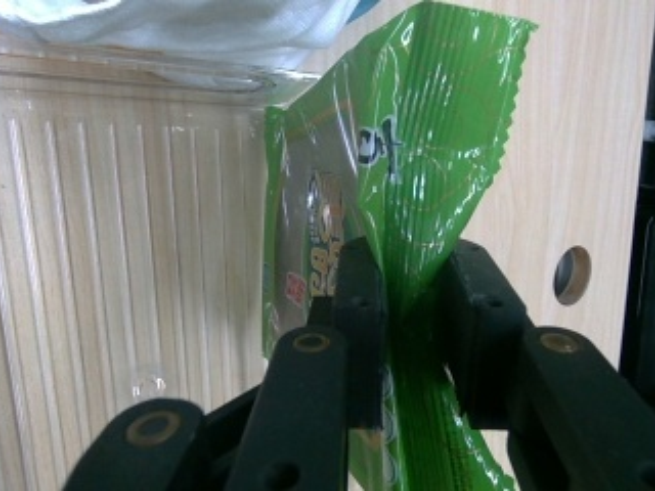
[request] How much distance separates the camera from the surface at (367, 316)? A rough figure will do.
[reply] 3 inches
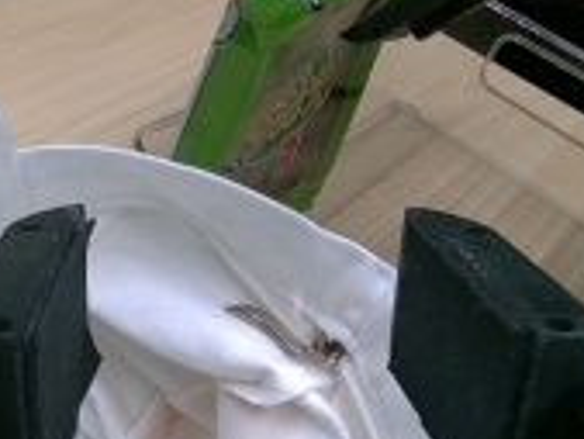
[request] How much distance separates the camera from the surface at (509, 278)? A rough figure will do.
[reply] 4 inches
